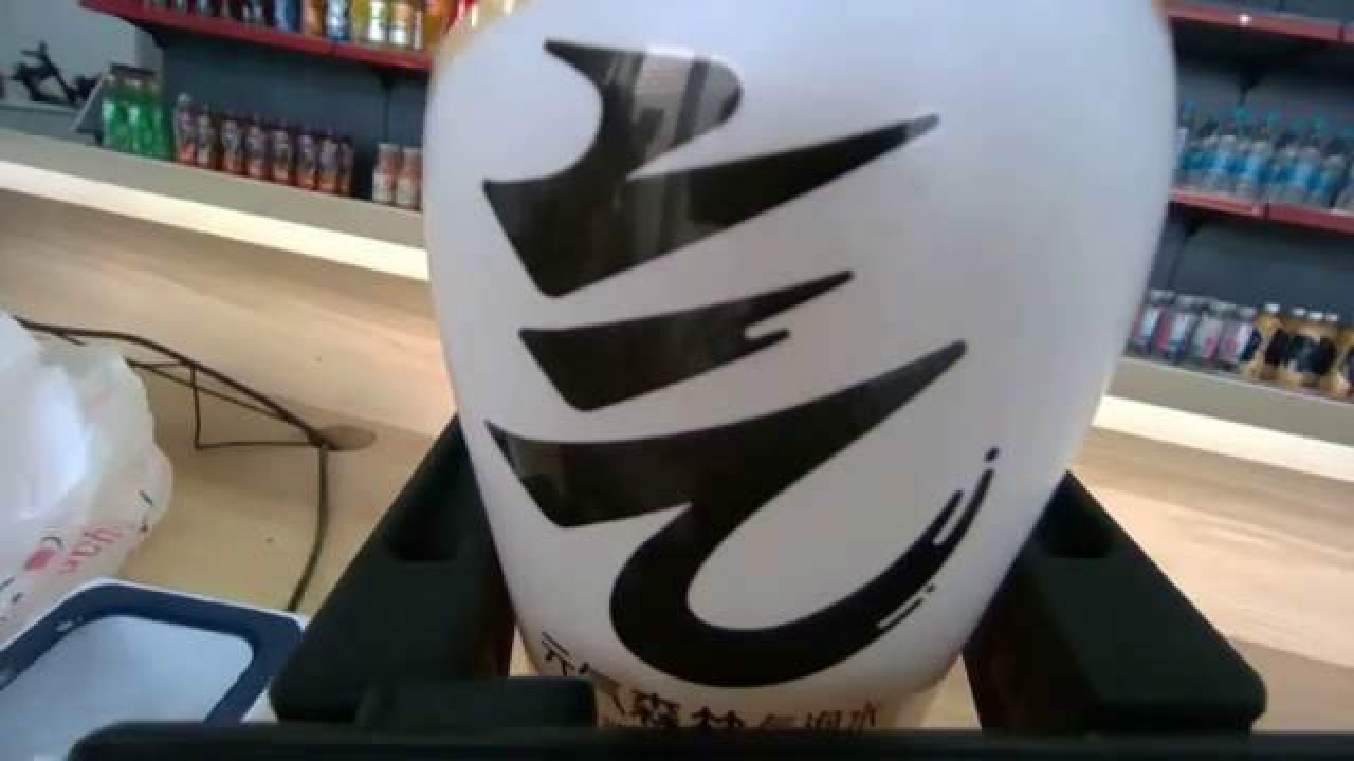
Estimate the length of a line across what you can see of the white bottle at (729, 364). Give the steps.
Physical size ≈ 6.3 cm
Edges: (449, 364), (1113, 364)
Size in the image = 1113 - 449 = 664 px
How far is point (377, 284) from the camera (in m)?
0.525
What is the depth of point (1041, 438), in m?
0.063
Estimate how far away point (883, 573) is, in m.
0.066
